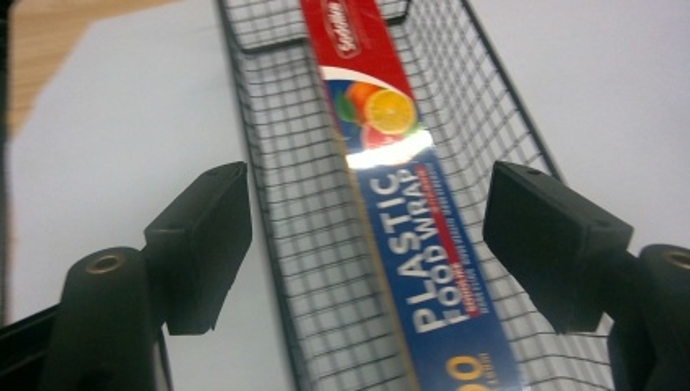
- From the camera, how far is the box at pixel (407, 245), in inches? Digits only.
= 7.2
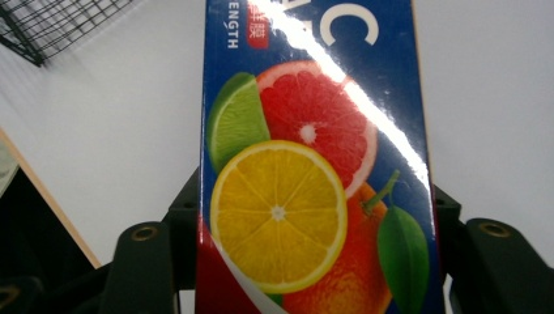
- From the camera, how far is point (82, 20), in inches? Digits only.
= 10.4
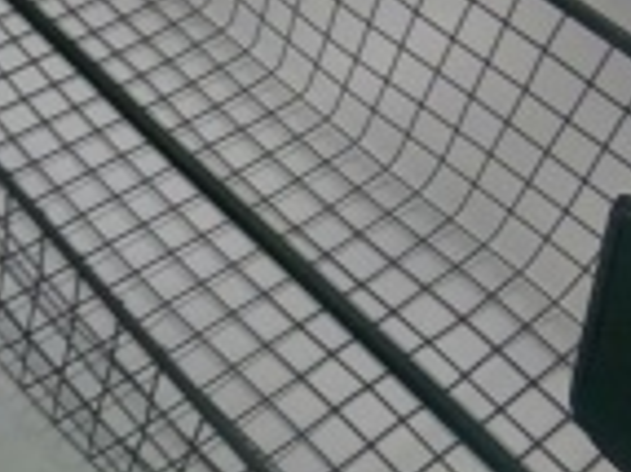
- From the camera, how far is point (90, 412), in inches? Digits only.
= 9.6
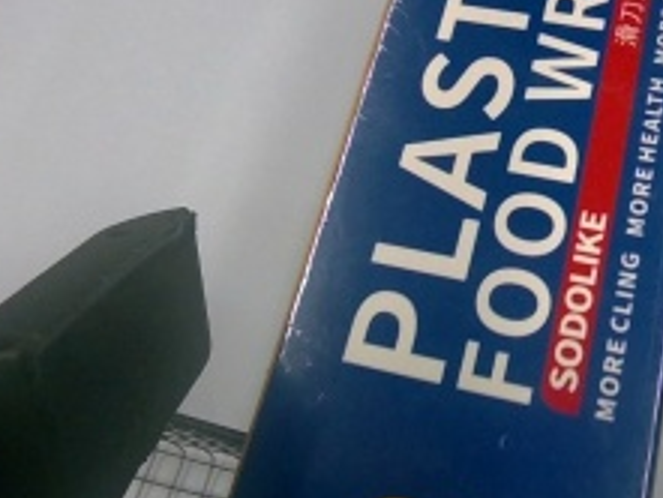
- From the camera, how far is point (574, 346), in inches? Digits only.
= 3.2
